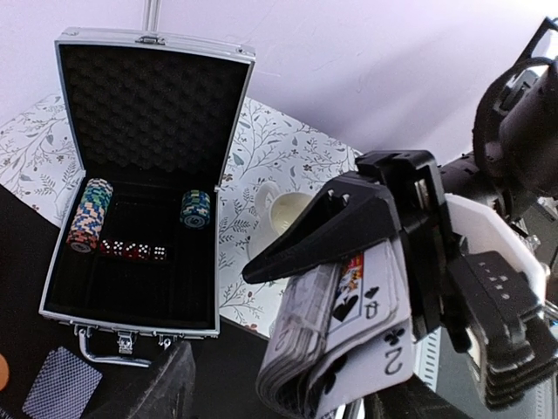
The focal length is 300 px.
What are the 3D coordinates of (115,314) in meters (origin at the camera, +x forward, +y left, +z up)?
(0.265, 0.168, -0.113)

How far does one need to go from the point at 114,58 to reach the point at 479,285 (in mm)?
329

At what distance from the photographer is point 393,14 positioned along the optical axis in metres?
0.482

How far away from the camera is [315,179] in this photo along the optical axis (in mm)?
549

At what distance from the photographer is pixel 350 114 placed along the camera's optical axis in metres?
0.671

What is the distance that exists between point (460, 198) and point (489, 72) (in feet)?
1.914

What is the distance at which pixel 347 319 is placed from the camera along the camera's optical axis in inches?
3.41

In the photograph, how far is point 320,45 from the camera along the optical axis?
583 millimetres

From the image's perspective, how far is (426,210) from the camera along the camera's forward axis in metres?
0.126

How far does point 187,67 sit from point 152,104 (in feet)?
0.214

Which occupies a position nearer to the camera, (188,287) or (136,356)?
(136,356)

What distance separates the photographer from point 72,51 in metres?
0.219

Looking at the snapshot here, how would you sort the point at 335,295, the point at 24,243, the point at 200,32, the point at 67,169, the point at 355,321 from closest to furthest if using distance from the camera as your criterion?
1. the point at 355,321
2. the point at 335,295
3. the point at 24,243
4. the point at 67,169
5. the point at 200,32

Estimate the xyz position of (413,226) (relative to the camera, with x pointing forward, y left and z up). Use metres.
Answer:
(0.122, -0.060, -0.009)

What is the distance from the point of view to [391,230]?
0.387 feet

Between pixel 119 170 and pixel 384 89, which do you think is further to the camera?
pixel 384 89

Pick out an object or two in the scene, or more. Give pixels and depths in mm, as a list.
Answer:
- white cup (289, 209): 387 mm
- metal case (156, 96): 294 mm

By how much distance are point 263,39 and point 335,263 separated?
0.639 m
